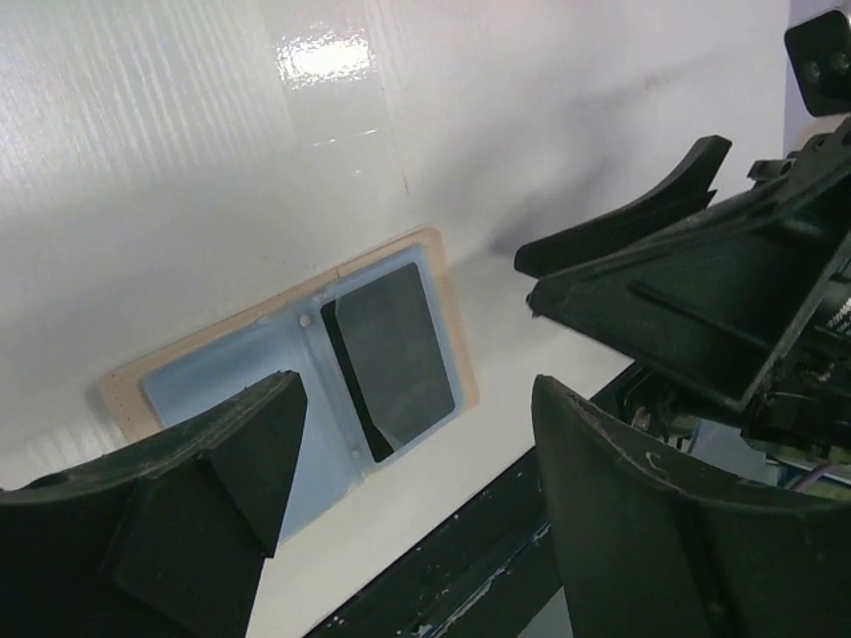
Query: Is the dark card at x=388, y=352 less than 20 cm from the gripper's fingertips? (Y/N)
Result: Y.
